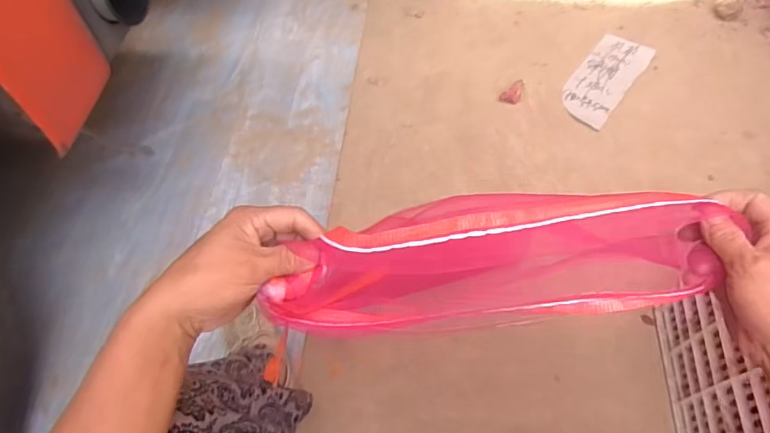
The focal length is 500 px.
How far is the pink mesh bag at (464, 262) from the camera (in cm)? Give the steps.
Edge pixels: (259, 292), (716, 256)
Actual size ≈ 35.6 cm
Apparent size = √((716 − 259)² + (292 − 256)²) = 458 px
Depth = focal length × actual size ÷ apparent size = 500 × 35.6 ÷ 458 = 38.9 cm
